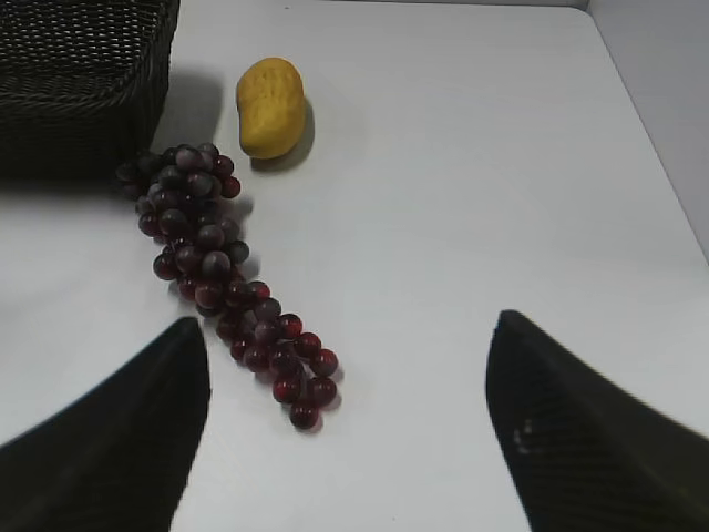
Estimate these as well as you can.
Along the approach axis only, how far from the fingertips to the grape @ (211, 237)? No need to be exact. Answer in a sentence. Along the tool axis, the grape @ (211, 237) sits beyond the tool tip by 23 centimetres.
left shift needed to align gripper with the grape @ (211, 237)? yes
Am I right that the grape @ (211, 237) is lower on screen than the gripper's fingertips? No.
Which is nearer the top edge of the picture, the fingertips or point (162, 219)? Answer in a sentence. Point (162, 219) is closer to the top edge than the fingertips.
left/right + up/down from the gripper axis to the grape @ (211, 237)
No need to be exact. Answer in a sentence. To line the gripper up with the grape @ (211, 237) in its own frame, it should move 9 centimetres left and 7 centimetres down.
